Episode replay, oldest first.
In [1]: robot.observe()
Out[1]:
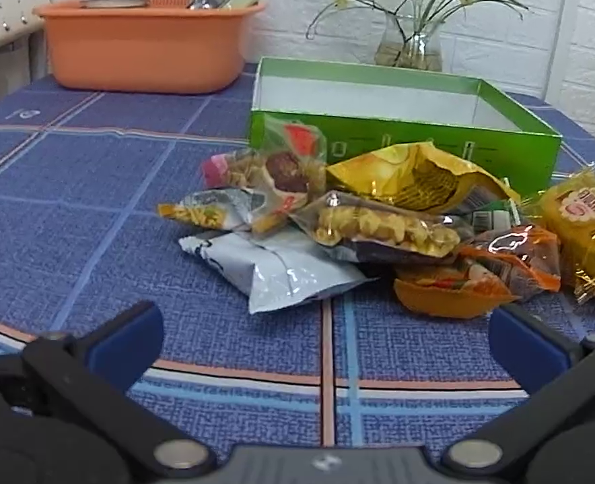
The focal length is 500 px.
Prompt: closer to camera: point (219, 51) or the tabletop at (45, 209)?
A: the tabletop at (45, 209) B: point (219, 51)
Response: A

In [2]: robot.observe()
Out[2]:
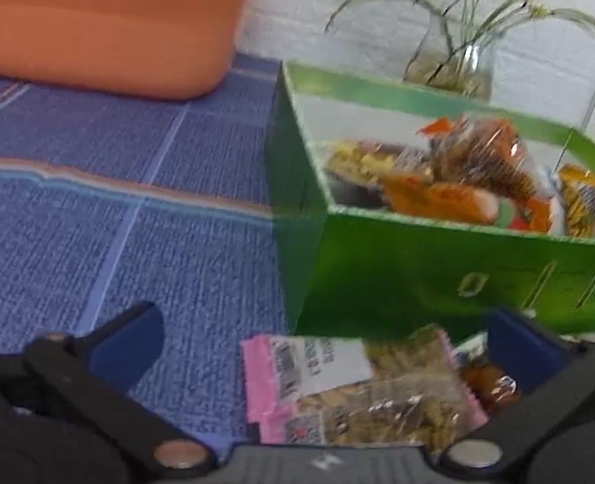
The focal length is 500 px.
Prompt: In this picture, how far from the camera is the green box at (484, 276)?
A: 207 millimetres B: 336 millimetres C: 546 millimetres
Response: A

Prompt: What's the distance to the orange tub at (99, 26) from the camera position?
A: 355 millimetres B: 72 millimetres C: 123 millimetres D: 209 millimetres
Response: A

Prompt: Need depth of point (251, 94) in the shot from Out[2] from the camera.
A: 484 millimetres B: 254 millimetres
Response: A

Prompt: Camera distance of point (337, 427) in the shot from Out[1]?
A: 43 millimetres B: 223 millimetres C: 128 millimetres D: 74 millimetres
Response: B

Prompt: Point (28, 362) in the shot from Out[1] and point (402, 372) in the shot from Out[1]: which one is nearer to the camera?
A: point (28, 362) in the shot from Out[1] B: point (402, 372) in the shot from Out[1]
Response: A

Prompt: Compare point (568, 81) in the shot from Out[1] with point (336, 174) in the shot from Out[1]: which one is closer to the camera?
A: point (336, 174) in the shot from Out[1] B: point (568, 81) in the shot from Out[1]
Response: A

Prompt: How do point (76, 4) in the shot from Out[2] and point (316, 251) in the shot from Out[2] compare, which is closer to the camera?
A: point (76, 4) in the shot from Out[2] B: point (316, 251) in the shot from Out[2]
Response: B

